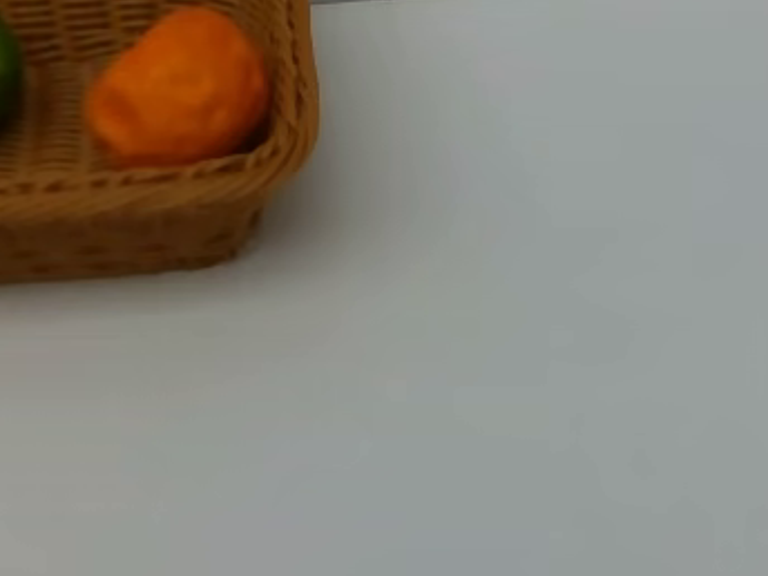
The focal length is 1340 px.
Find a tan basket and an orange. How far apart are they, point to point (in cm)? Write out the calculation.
Tan basket: pixel (36, 206), depth ≈ 48.6 cm
Orange: pixel (179, 99), depth ≈ 51.4 cm
Gap in the image plane ≈ 6.4 cm
Depth gap = 51.4 - 48.6 = 2.8 cm
Total distance = √(gap in the image plane² + depth gap²) = √(6.4² + 2.8²) = 7.0 cm
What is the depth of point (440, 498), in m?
0.472
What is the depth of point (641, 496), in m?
0.471
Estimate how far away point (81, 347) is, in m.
0.530
